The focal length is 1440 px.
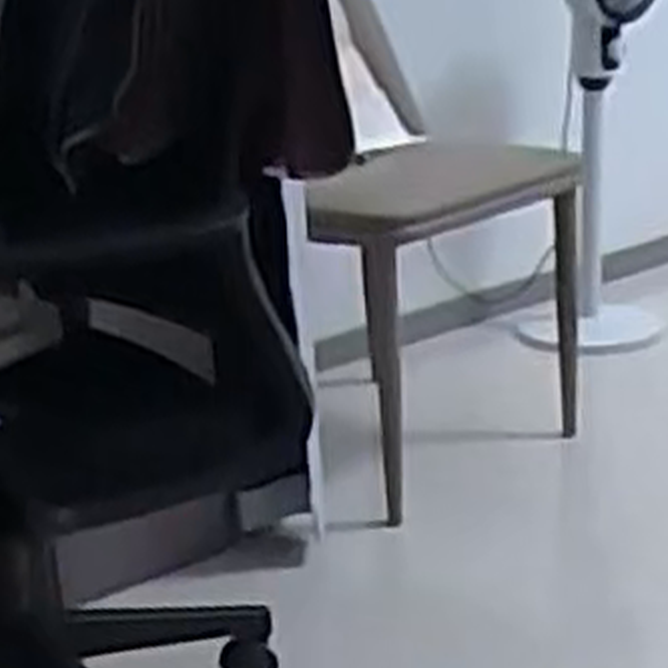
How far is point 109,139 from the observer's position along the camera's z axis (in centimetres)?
126.0

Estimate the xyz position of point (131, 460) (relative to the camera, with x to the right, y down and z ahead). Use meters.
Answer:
(-0.164, 0.102, 1.155)

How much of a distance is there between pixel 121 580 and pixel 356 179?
605mm

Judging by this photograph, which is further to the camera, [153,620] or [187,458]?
[153,620]

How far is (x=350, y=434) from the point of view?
83.81 inches

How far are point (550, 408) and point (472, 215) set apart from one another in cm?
43.0

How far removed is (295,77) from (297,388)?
0.256 metres

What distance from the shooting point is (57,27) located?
133.5 cm

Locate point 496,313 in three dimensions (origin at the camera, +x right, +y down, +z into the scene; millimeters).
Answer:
(284, -34, 2554)

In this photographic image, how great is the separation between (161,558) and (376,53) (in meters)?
0.708

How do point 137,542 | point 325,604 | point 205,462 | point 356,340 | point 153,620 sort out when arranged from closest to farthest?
point 205,462, point 153,620, point 137,542, point 325,604, point 356,340

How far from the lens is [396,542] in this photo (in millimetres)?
2162

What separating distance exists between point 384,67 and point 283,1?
808 mm

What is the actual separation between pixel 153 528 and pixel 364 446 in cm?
42.0

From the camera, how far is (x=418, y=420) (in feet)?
7.410

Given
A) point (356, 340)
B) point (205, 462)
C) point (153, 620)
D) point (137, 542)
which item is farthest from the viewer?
point (356, 340)

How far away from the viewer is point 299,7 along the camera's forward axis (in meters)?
1.117

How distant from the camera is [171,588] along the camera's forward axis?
1.792 meters

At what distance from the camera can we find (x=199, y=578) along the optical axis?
1790 millimetres

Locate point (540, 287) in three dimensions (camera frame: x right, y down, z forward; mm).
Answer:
(376, -83, 2664)

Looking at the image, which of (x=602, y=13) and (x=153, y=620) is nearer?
(x=153, y=620)

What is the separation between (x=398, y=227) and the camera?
1.686 metres

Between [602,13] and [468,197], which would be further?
[602,13]
